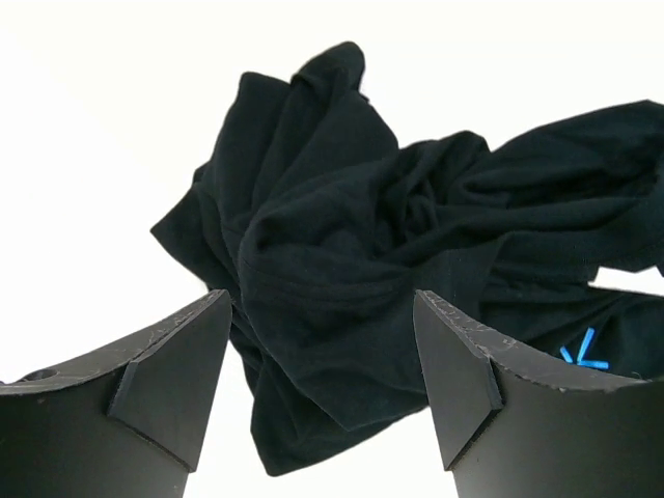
### Point (105, 440) vs point (433, 482): is the first one nearer the camera? Write 1 for yes and 0 for no.
1

### farther from camera: point (230, 256) than point (288, 364)? Write 1 for yes and 0 for no.
1

### Quick one: how much further out is point (552, 52) than point (386, 422)? Tell me briefly.
5.7 cm more distance.

### Tell me the distance between the camera and point (42, 55). Tell me briefly.
That's 40.9 cm.

### How distant is point (288, 364) from point (433, 482)? Tell me briefly.
roughly 13.1 cm

### Can you measure point (105, 440) to point (552, 52)? Tell me briefly.
I'd say 37.2 cm.

